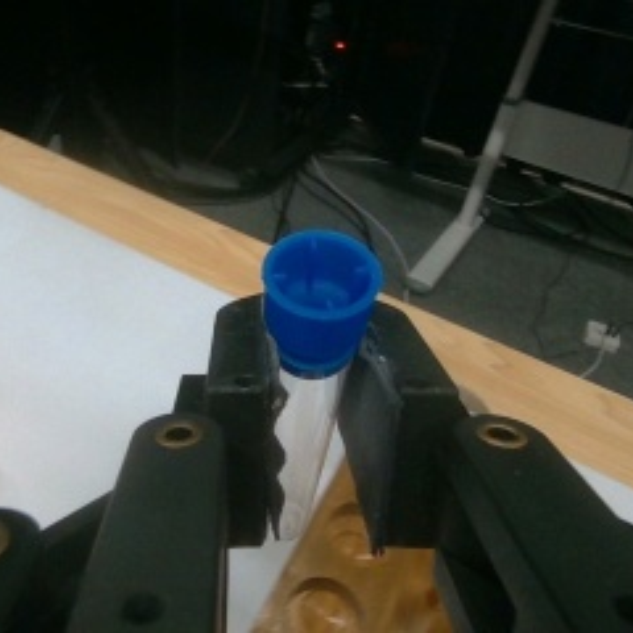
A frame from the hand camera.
Q1. Length of the blue cap (longest side)? Roughly is fine.
A1. 2 cm.

Q2. What distance is the blue cap from the camera at?
Options: 7 cm | 4 cm
A2. 7 cm

